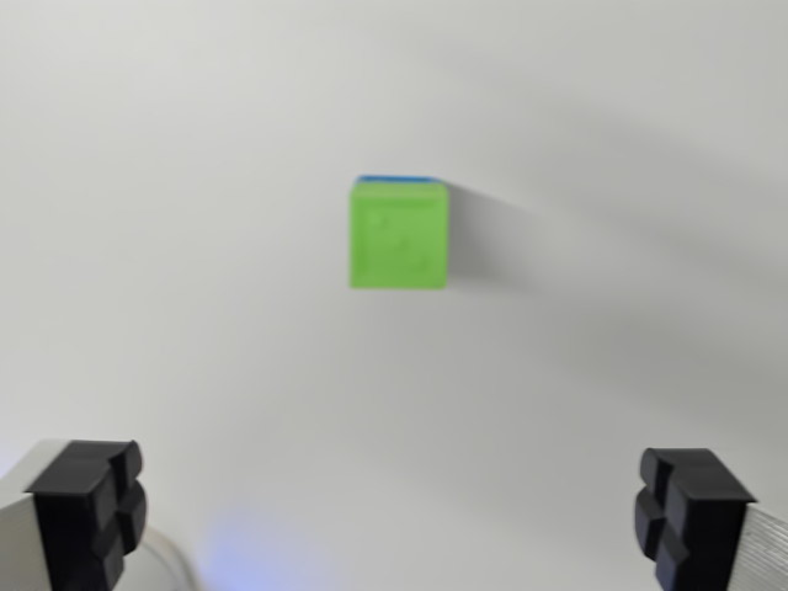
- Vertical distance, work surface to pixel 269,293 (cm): 0.0
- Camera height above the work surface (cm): 43.7
